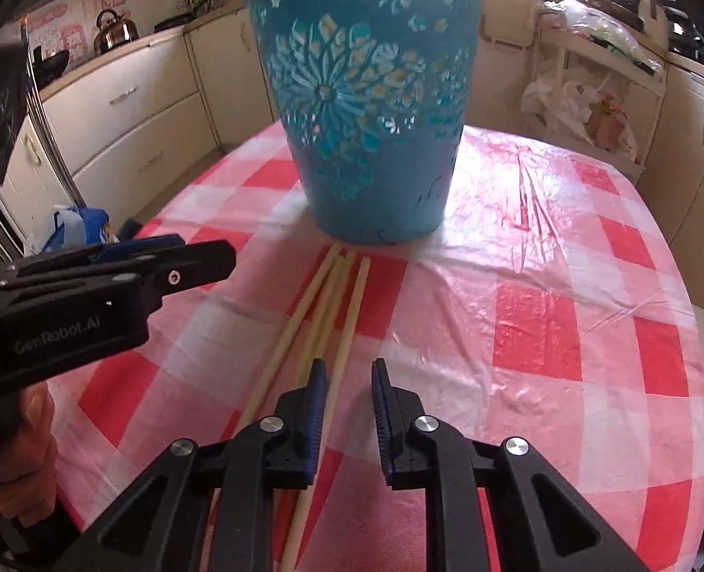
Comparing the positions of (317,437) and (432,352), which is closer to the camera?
(317,437)

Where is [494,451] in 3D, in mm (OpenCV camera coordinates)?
(42, 48, 68)

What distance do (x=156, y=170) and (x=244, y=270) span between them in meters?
1.21

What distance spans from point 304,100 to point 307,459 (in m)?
0.14

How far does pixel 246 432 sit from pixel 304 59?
0.14 meters

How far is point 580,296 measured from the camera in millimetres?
143

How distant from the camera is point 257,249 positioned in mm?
190

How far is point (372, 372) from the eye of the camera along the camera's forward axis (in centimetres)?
11.9

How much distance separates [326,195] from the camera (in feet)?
0.54

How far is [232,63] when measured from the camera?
37.09 inches

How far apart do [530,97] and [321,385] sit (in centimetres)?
83.2

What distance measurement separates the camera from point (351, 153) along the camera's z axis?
13.4 centimetres

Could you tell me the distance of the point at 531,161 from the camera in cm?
24.9

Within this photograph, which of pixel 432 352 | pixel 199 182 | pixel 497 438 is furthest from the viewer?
pixel 199 182

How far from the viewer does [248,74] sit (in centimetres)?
98.5

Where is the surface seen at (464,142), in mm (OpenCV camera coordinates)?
(122, -158, 277)

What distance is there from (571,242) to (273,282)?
0.695 feet

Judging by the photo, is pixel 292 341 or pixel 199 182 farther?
pixel 199 182

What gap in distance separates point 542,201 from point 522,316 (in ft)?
0.42

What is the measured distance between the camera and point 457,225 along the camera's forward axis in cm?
19.2

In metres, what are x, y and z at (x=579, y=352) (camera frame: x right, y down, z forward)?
(0.123, 0.034, 0.121)

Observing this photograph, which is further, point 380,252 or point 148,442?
point 380,252

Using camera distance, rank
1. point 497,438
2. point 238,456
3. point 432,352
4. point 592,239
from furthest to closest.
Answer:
point 592,239 → point 432,352 → point 497,438 → point 238,456
